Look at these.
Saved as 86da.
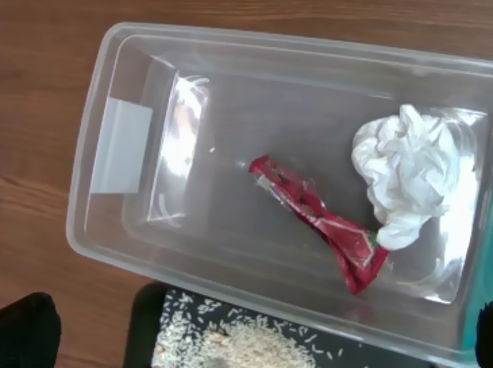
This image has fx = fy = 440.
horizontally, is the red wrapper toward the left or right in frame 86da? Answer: Right
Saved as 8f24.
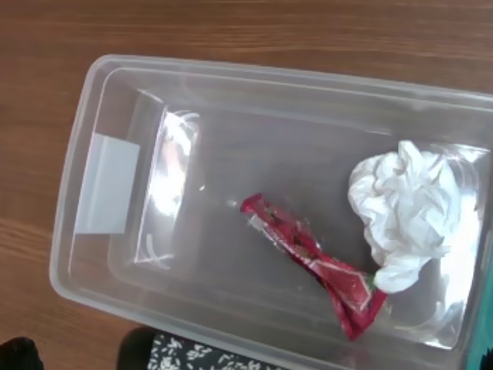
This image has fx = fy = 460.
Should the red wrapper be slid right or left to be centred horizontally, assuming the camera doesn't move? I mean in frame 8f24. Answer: Left
